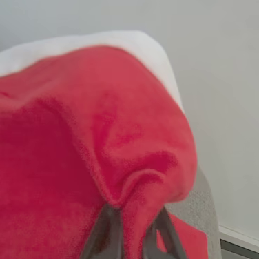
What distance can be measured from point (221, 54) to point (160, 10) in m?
0.083

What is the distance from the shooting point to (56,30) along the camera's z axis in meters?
0.401

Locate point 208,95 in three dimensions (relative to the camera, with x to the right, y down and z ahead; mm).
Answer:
(97, -41, 430)

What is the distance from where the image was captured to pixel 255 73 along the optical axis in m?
0.404

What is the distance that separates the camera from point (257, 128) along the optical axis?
1.478ft

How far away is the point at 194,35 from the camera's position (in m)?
0.386

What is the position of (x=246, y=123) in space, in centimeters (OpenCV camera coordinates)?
(15.4, -0.9, 44.9)

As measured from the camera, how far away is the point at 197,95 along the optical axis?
43.2 cm

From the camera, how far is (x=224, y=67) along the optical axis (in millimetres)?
405

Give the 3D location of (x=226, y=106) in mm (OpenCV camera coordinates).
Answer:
(123, -28, 437)

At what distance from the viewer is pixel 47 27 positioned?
401mm

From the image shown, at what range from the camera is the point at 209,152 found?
487 millimetres

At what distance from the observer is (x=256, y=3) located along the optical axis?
0.359 m
